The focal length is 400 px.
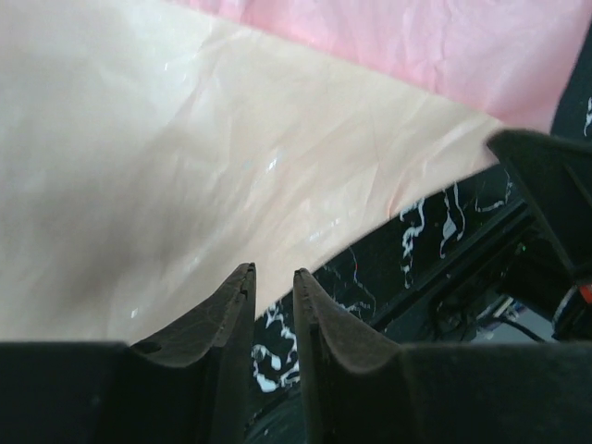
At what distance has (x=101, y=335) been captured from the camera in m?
0.178

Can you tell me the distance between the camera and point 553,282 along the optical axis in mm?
335

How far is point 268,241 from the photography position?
0.701 feet

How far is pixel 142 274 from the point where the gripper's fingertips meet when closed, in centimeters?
6.9

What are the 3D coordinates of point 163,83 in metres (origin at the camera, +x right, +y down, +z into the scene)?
(-0.052, -0.054, 0.154)

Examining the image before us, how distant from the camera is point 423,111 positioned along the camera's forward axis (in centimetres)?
22.9

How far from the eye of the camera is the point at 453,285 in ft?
1.160

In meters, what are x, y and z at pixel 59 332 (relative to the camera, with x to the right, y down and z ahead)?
(-0.101, 0.047, 0.165)

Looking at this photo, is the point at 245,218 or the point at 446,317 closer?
the point at 245,218

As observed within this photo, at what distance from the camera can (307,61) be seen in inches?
7.13

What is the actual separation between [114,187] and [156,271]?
45 millimetres

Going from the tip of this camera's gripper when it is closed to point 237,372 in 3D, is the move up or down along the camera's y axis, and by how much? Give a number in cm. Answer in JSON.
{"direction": "down", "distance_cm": 1.9}

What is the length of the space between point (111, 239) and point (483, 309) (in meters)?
0.359

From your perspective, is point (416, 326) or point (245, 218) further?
point (416, 326)

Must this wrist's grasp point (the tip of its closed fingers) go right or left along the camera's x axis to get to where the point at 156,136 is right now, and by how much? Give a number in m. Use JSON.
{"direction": "left", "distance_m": 0.048}

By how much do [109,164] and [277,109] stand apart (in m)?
0.078

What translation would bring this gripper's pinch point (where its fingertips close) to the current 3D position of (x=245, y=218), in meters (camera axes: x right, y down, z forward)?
(-0.017, -0.021, 0.052)

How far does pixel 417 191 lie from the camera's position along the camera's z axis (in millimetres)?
266

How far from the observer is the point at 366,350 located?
72 mm

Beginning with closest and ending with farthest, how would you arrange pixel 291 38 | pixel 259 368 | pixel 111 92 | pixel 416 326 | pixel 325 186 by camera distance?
pixel 111 92, pixel 291 38, pixel 325 186, pixel 259 368, pixel 416 326

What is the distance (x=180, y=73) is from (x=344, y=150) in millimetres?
95

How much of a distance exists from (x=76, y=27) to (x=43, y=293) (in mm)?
101

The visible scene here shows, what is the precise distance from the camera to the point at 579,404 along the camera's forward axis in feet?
0.102

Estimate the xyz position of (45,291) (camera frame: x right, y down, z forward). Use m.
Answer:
(-0.101, 0.028, 0.155)

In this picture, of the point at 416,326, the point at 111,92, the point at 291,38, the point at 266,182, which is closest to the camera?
the point at 111,92

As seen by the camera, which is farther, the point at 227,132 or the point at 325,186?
the point at 325,186

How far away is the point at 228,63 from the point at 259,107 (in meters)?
0.025
